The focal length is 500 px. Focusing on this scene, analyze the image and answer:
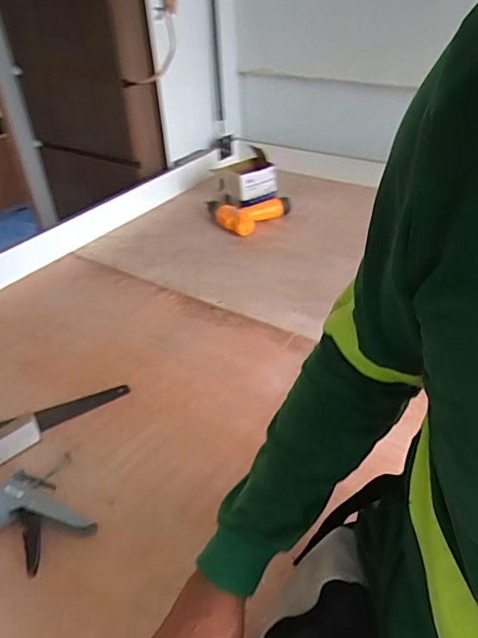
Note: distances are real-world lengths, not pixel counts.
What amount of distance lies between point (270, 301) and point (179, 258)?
0.28 m

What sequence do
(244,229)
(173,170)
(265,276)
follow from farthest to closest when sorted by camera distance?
(173,170) > (244,229) > (265,276)

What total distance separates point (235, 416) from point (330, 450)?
38.8 cm

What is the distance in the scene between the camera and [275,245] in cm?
122.4

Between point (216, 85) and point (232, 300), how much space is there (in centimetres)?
81.4

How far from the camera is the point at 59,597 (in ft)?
1.83

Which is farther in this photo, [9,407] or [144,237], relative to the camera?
[144,237]

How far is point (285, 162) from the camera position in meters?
1.44

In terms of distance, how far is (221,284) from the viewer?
111.1 cm

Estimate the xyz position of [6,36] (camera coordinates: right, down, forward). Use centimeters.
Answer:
(-61.3, -74.1, 137.0)

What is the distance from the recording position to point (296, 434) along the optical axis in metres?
0.42

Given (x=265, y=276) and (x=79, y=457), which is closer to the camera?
(x=79, y=457)

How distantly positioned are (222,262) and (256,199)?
302 millimetres

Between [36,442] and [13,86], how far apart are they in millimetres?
1190

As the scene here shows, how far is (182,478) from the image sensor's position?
27.74 inches

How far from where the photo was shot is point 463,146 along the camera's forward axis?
20.2 cm

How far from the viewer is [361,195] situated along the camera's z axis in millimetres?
1496

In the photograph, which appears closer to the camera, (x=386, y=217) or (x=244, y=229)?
(x=386, y=217)

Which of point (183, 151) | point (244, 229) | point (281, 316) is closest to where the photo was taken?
point (281, 316)

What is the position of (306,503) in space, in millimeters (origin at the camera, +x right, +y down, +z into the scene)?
(59, 162, 425)

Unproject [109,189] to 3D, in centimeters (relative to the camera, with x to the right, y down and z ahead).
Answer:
(-39.9, -39.5, 156.3)

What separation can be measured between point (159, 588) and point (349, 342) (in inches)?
15.54

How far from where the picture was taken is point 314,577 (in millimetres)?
415
